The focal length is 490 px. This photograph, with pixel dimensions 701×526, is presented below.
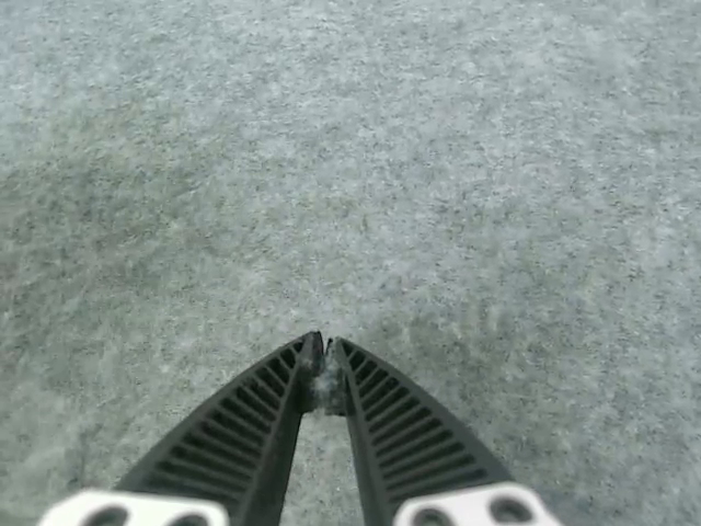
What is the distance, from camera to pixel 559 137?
228 millimetres

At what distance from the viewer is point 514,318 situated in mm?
190

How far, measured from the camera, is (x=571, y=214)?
0.21 m

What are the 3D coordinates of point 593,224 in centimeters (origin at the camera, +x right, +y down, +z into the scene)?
(9.7, -1.7, 20.6)

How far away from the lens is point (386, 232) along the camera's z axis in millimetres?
209

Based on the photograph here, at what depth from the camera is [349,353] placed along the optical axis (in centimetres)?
13.2

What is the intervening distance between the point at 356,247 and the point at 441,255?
0.04 meters

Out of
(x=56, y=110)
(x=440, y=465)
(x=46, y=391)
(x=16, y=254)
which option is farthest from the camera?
(x=56, y=110)

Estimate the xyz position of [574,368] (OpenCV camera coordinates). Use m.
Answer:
(0.078, 0.038, 0.181)

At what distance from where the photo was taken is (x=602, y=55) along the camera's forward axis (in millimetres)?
249

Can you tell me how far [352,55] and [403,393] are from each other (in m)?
0.20

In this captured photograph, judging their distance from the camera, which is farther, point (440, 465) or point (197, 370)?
point (197, 370)

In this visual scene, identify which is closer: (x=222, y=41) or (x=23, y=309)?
(x=23, y=309)

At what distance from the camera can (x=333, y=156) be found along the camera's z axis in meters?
0.23

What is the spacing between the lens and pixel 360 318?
193mm

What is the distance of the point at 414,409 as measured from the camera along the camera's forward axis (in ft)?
0.35

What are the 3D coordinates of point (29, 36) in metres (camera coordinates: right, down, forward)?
(-0.190, -0.130, 0.281)

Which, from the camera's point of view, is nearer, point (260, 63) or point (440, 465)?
point (440, 465)

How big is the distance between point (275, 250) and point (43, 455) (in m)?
0.11

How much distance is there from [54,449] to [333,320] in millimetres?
110

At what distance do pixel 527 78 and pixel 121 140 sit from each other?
0.660 ft

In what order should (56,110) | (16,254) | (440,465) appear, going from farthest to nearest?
(56,110) > (16,254) > (440,465)

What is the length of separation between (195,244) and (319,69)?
113mm
